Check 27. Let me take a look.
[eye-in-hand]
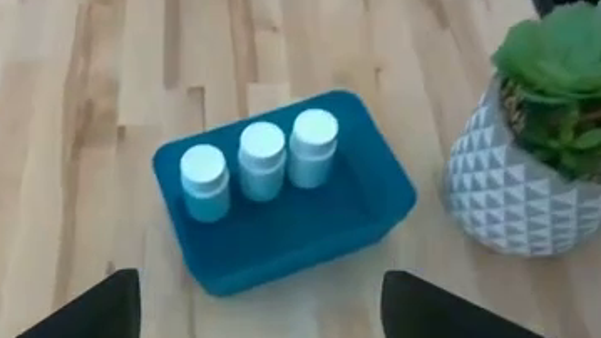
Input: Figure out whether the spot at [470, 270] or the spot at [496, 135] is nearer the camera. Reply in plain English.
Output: The spot at [496, 135] is closer.
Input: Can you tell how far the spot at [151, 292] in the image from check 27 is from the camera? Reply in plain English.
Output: I'd say 44.1 centimetres.
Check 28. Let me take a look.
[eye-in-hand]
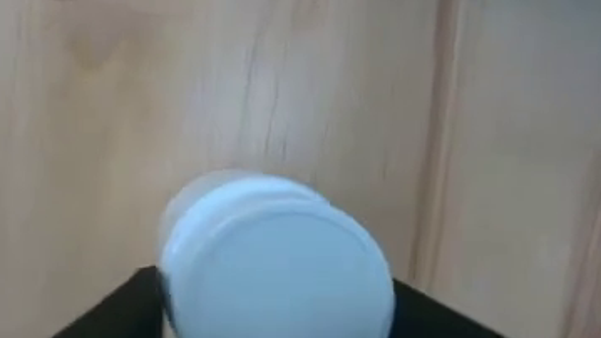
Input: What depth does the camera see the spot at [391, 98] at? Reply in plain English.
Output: The camera is 16.8 centimetres from the spot at [391, 98].
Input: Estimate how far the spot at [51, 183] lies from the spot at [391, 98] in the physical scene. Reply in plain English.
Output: They're about 10.1 centimetres apart.
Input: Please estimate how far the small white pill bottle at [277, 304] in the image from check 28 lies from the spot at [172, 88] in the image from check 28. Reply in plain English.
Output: Approximately 8.1 centimetres.
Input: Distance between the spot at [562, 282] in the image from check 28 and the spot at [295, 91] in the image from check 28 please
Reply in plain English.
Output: I'd say 11.0 centimetres.
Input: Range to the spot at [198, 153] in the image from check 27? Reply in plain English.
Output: The spot at [198, 153] in the image from check 27 sits about 43.0 centimetres away.
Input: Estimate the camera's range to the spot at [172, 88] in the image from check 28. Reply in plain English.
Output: Somewhere near 14.7 centimetres.
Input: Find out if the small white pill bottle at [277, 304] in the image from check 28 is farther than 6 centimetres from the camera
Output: Yes
